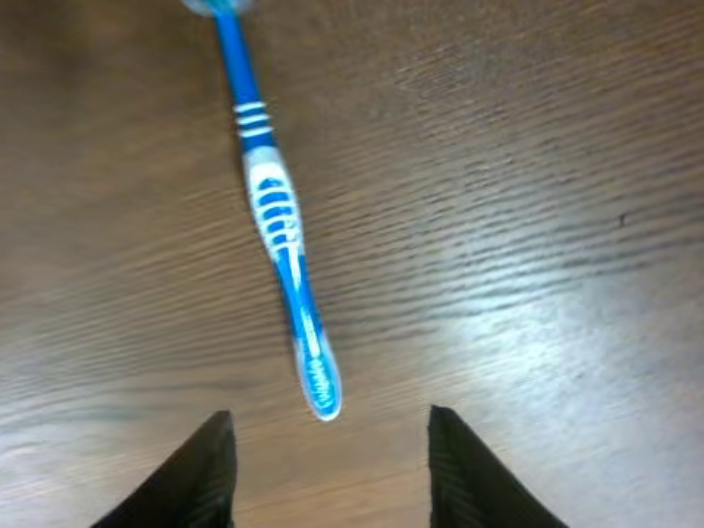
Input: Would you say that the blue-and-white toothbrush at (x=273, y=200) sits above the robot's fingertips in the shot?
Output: yes
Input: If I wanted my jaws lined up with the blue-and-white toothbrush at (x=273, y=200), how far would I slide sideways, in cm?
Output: 1.5 to the left
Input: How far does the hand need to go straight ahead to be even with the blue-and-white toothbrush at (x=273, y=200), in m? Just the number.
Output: 0.075
